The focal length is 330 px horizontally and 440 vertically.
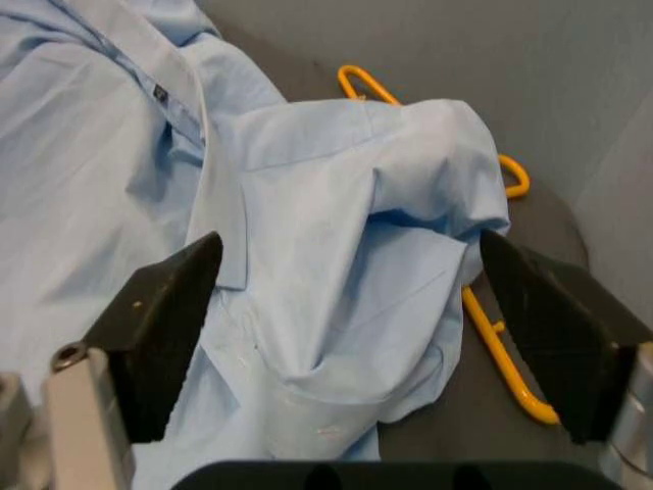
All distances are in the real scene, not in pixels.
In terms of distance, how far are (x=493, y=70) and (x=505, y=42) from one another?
0.03 m

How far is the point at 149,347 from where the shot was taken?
7.4 cm

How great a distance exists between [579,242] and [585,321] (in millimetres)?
476

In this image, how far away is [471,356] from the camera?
0.30m

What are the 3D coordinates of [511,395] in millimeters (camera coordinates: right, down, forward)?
(166, 98, 290)

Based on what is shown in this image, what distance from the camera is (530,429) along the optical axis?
27.8cm

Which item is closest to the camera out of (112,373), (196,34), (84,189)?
(112,373)

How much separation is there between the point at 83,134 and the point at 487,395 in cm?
40.4

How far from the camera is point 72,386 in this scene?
0.205 feet

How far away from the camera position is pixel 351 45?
0.55m

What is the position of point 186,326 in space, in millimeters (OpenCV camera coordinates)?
(-39, 17, 93)

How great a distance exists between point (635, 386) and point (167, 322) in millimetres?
105

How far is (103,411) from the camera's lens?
6.1 cm

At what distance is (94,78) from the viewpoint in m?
0.32

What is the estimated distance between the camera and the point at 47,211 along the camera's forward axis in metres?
0.27

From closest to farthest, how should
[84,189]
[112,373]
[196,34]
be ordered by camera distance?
[112,373], [84,189], [196,34]

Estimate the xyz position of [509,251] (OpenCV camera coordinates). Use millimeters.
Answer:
(59, 1, 105)

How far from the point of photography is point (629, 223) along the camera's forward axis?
411 millimetres

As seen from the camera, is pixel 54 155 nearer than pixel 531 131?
Yes

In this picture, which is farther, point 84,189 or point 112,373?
point 84,189

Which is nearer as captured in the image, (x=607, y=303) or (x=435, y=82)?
(x=607, y=303)

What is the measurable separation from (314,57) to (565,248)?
0.45 metres

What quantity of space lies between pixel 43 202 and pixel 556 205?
24.37 inches
